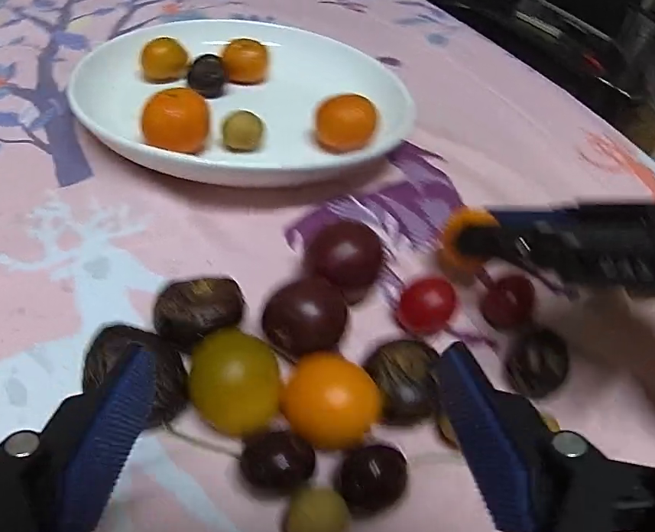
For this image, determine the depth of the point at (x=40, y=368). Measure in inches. Roughly 6.9 inches.
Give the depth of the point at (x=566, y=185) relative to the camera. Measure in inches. Roughly 14.5 inches from the viewpoint.
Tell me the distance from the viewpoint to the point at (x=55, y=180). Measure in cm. It's 25.4 centimeters away.
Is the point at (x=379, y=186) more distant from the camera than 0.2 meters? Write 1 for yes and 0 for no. 1
